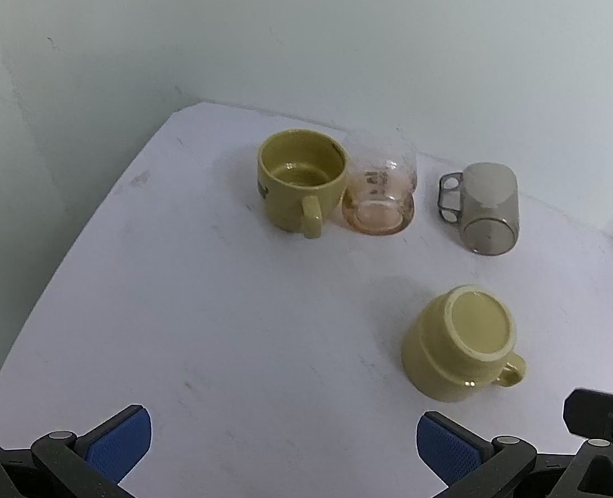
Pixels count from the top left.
the white table at x=195, y=320 range from camera ... 36.3 cm.
foreground pick, the spot at pixel x=243, y=362 vs the spot at pixel x=122, y=255 ... The spot at pixel x=243, y=362.
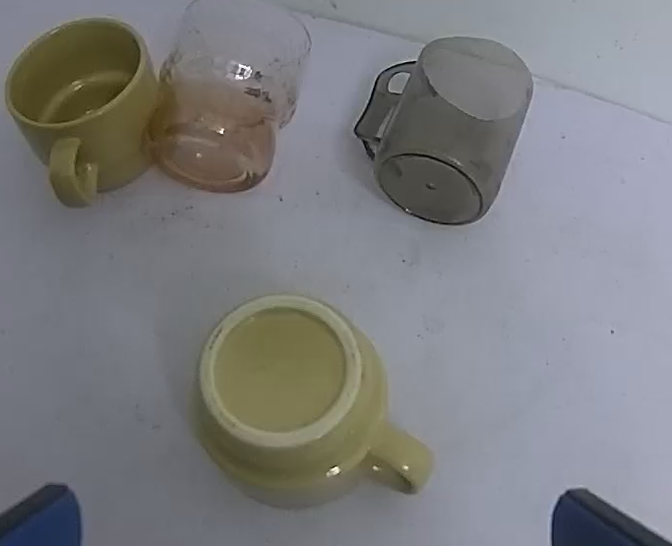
the white table at x=641, y=372 range from camera ... 34.3 cm.
foreground pick, the pale yellow mug at x=292, y=411 vs the spot at pixel x=626, y=127 ... The pale yellow mug at x=292, y=411.
